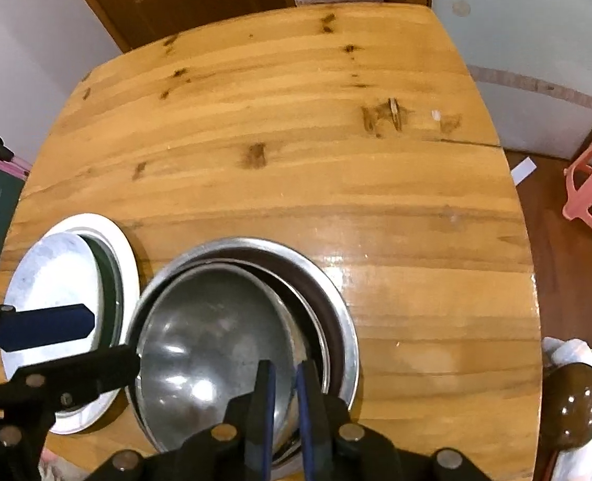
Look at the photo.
What's the z-distance of the surface at [280, 59] from the camera?
=> roughly 13.6 inches
What's the z-distance of the surface at [216, 237] from the camera?
=> roughly 10.0 inches
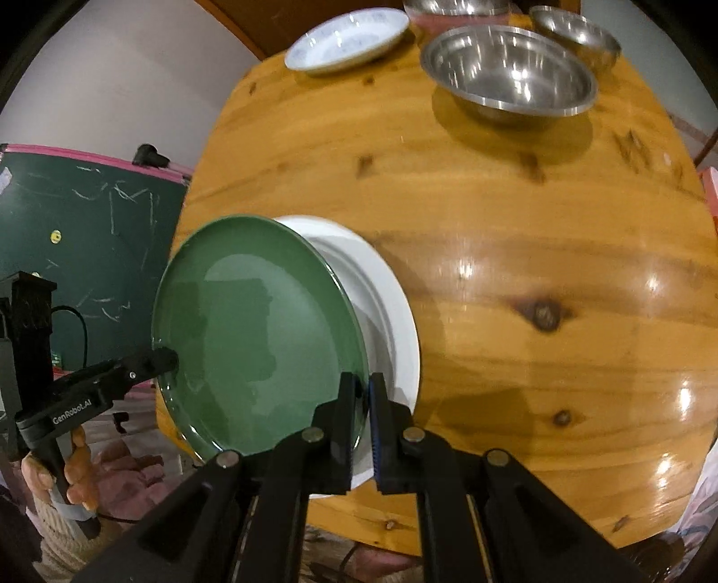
What's the z-distance of the surface at [378, 526] from the camera?
=> roughly 6.3 inches
What's the z-distance of the surface at [410, 330] from the camera?
=> roughly 6.2 inches
